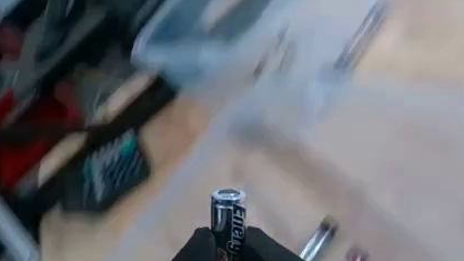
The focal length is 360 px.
**to reach the single battery @ <227, 238> the gripper should move how much each direction in its frame
Answer in cm.**
left 0.3 cm, up 0.6 cm, back 0.8 cm

